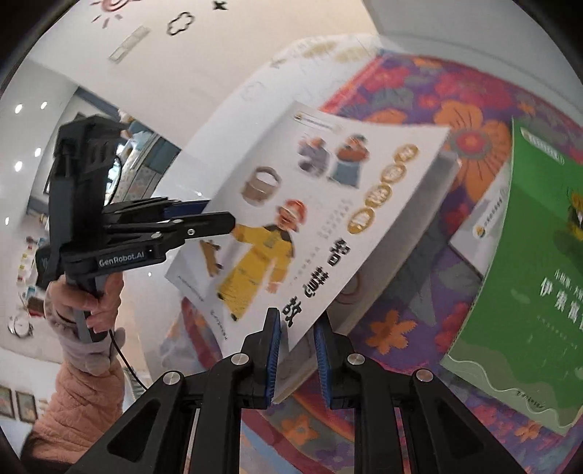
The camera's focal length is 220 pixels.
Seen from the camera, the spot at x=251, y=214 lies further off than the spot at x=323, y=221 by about 3.6 centimetres.
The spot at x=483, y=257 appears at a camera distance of 11.0 centimetres.
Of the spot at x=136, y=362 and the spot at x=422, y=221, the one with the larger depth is the spot at x=136, y=362.
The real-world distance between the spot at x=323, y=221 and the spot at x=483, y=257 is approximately 11.4 centimetres.
